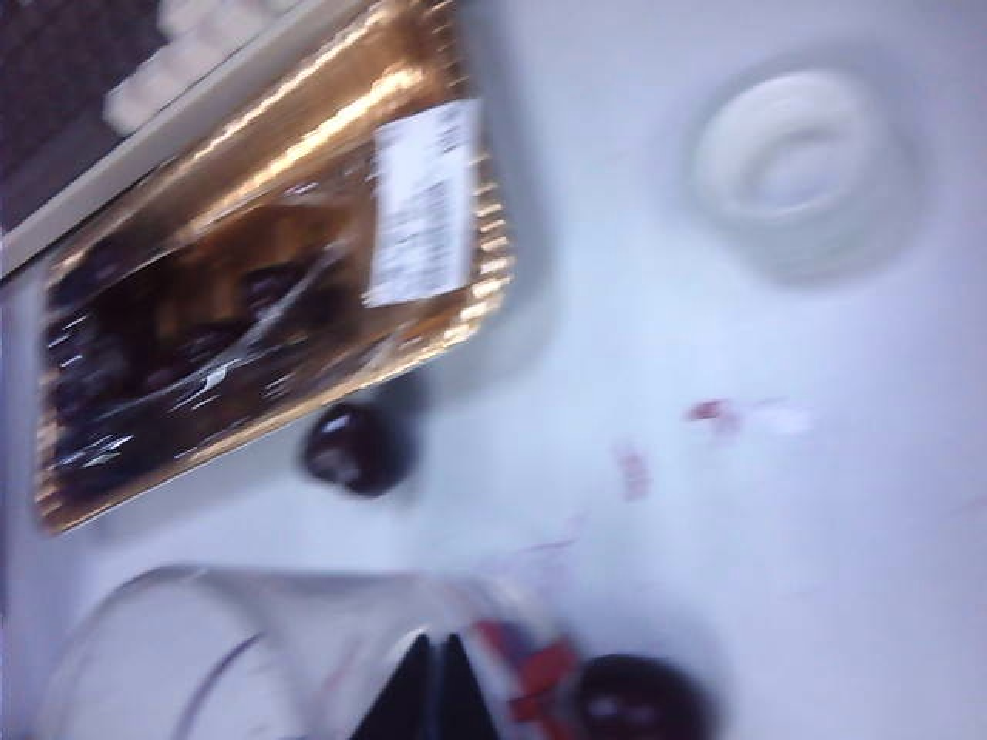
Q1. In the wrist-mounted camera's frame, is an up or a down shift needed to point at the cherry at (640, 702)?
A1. To line up on the cherry at (640, 702), the camera view shows the gripper should go down.

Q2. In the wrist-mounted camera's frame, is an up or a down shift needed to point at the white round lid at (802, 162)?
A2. To line up on the white round lid at (802, 162), the camera view shows the gripper should go up.

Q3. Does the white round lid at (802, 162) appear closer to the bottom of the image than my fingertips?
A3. No.

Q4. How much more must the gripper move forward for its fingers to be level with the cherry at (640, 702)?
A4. The cherry at (640, 702) lies ahead of the gripper tips, along the gripper axis, by 2.5 centimetres.

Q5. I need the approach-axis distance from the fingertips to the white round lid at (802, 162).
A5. The white round lid at (802, 162) lies ahead of the gripper tips, along the gripper axis, by 10.9 centimetres.

